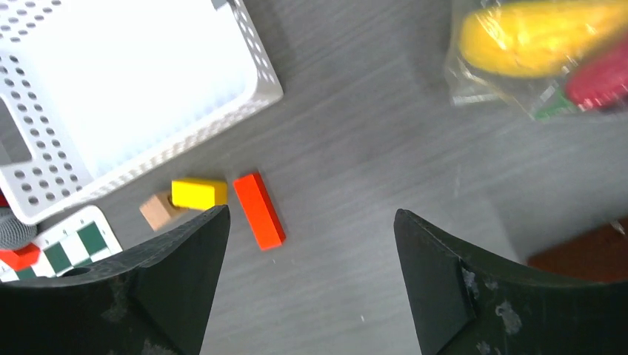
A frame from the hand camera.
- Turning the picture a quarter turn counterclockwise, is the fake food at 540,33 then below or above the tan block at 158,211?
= above
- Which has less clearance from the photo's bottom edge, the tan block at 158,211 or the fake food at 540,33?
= the tan block
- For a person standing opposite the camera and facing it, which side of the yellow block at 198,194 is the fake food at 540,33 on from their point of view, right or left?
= left
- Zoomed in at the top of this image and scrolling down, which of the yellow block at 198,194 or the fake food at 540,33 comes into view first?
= the fake food
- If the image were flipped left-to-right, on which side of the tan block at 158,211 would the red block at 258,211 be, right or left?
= left
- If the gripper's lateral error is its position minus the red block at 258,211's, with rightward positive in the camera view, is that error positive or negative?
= positive
